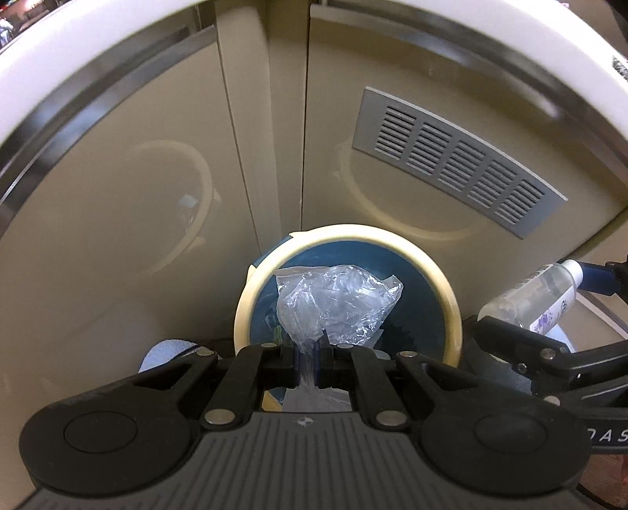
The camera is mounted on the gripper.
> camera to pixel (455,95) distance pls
Pixel (455,95) sits about 197 millimetres away.
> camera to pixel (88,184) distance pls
Pixel (88,184) sits about 149 millimetres away.
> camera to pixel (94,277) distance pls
Pixel (94,277) sits about 189 millimetres away.
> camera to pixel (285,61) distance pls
Pixel (285,61) sits about 250 millimetres away.
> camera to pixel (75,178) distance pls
Pixel (75,178) sits about 136 millimetres away.
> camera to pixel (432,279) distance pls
Pixel (432,279) sits about 368 millimetres away.
